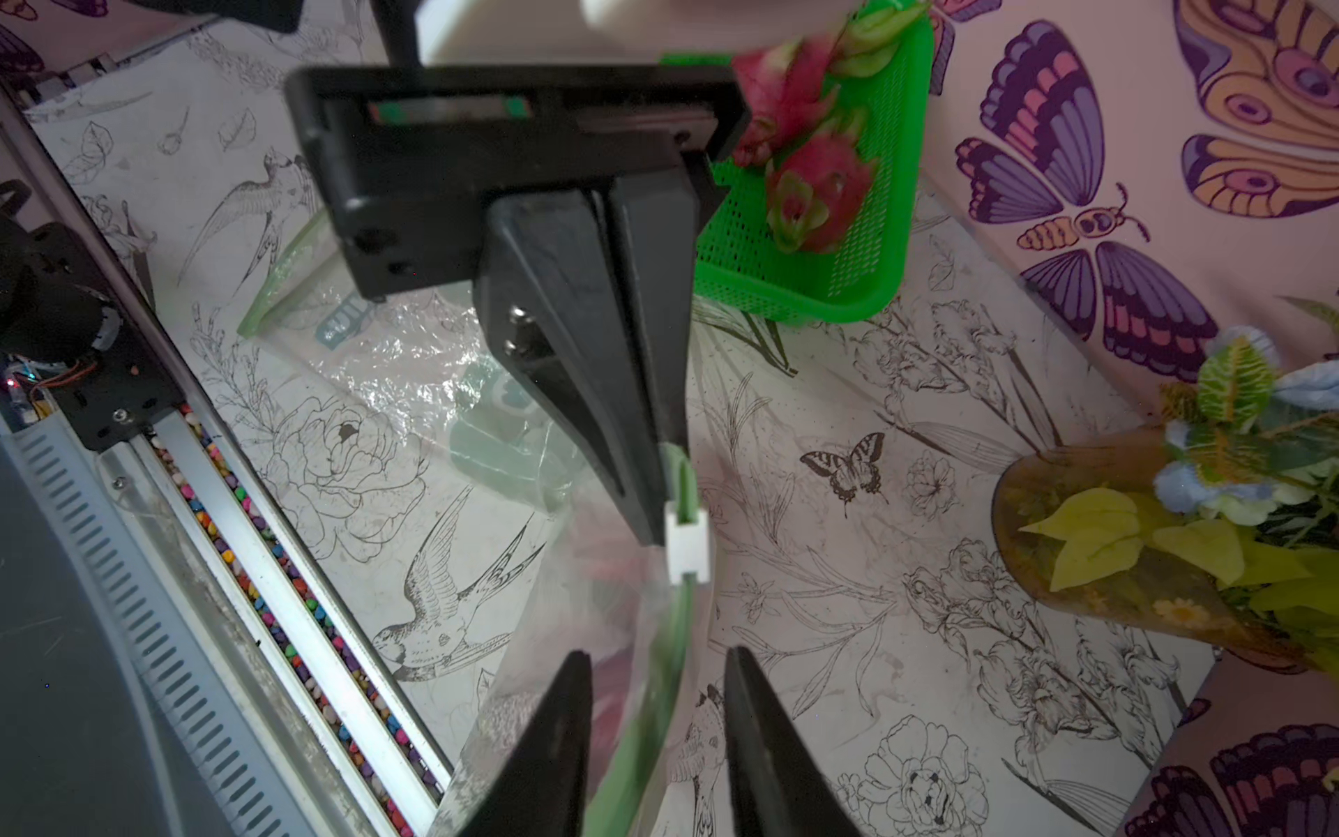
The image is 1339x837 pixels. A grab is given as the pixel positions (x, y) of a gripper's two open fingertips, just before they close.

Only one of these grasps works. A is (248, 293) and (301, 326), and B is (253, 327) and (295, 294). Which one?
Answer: A

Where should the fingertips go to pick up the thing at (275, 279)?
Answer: [[234, 349], [309, 275]]

